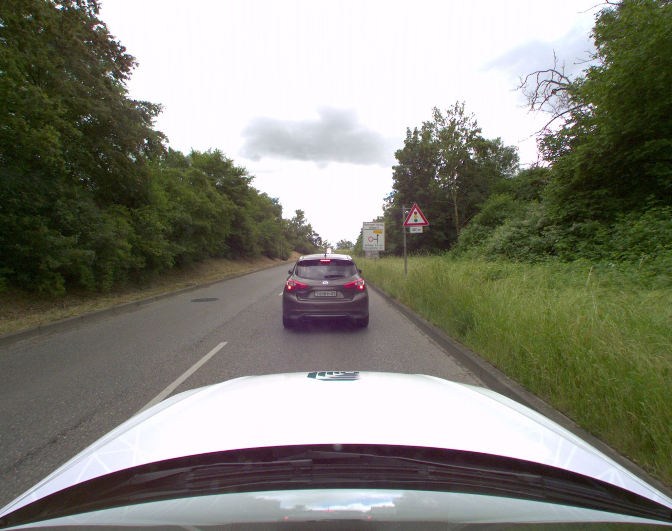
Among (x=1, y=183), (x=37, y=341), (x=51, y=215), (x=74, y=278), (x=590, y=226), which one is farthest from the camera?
(x=590, y=226)

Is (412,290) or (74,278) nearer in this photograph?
(412,290)

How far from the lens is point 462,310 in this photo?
16.5ft

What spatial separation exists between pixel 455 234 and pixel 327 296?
84.0 feet

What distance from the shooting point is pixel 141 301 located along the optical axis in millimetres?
9187

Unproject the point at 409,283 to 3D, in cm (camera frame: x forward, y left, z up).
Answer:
(910, -208, -48)

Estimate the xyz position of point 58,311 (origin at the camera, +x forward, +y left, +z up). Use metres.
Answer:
(7.16, 6.34, -1.03)

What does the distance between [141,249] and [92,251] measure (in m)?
1.61

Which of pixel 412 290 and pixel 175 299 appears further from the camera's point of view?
pixel 175 299

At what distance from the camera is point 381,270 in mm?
13782

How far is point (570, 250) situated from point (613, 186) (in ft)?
10.9

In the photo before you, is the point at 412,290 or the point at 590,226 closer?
the point at 412,290

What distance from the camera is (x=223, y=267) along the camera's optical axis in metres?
22.6

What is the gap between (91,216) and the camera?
9.38 m

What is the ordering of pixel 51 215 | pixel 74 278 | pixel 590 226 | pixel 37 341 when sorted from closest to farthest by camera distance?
1. pixel 37 341
2. pixel 51 215
3. pixel 74 278
4. pixel 590 226

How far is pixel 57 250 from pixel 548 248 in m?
17.4

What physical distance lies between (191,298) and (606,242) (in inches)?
560

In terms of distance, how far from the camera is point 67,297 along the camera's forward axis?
8713 mm

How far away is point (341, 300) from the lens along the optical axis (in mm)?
6131

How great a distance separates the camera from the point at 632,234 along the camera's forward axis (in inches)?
419

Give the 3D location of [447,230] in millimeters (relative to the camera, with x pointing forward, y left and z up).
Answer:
(30869, -10735, 3331)

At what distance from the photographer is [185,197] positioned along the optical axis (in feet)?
47.5

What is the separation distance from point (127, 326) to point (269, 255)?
36.3m
